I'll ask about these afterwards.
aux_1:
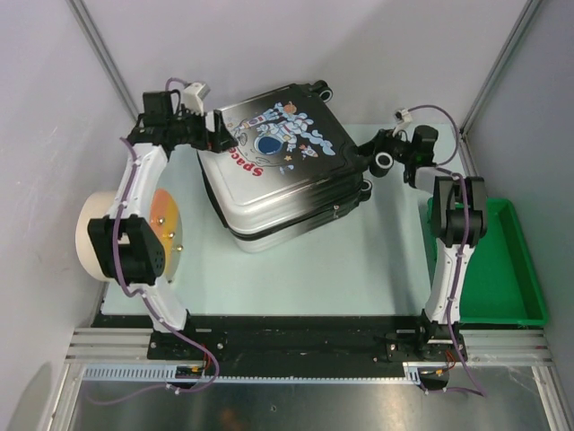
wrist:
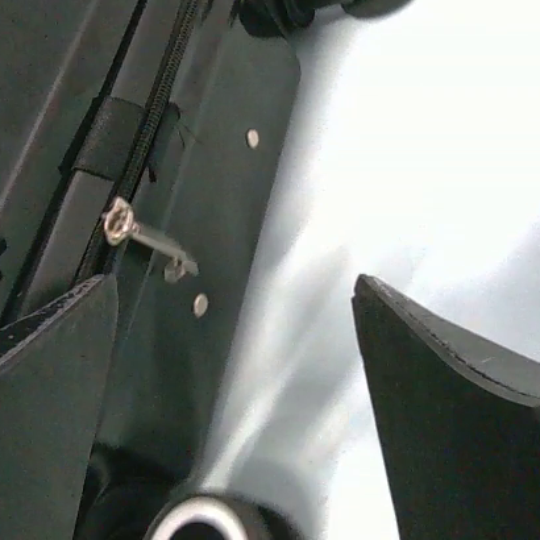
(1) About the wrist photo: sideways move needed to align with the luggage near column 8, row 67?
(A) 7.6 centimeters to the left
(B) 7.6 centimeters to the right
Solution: (A)
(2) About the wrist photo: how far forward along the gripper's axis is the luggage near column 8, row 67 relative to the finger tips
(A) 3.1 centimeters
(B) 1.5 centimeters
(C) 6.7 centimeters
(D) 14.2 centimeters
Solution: (C)
